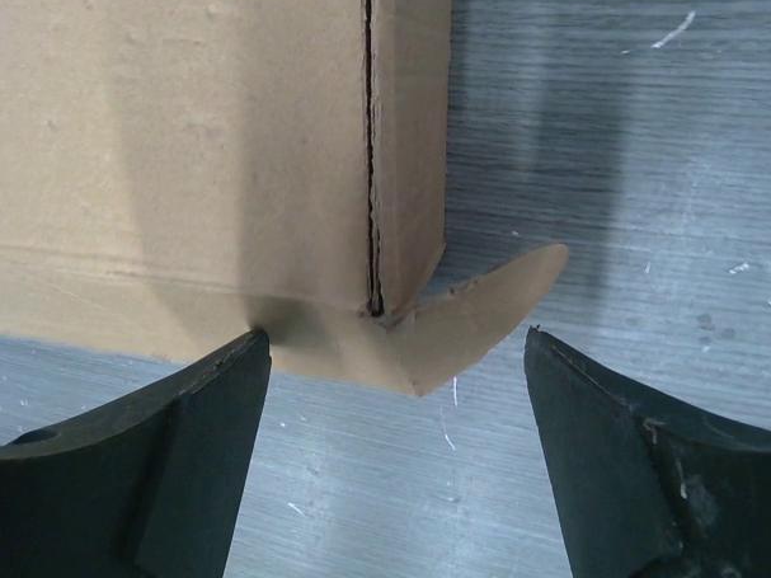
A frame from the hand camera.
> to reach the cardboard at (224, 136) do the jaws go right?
no
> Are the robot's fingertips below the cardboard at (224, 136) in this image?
yes
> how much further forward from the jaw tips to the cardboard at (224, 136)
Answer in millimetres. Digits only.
23
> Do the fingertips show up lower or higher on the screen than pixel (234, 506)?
higher
